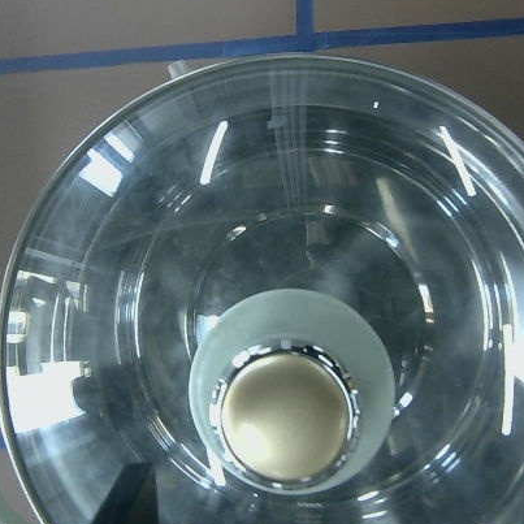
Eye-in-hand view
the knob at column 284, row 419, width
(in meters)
About 0.038 m, judging by the image.

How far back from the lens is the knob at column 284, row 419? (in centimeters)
It's about 17.0 cm away.

